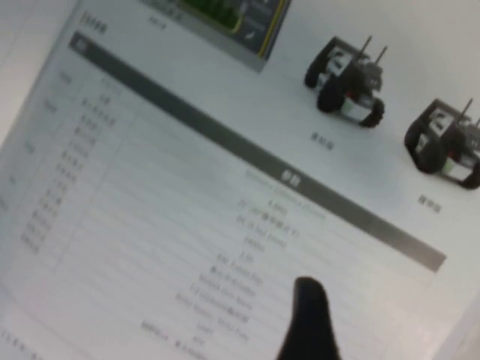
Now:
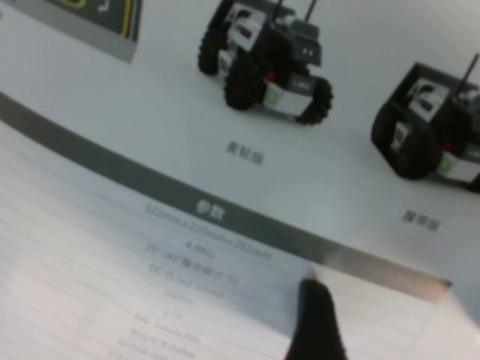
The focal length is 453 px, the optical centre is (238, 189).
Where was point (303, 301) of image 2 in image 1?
on the gripper
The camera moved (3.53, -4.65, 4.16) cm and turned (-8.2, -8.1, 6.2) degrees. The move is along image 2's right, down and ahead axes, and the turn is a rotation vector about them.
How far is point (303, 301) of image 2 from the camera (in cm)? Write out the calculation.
In image 1: it moves with the camera, so can't triangulate
Depth ≈ 10.2 cm
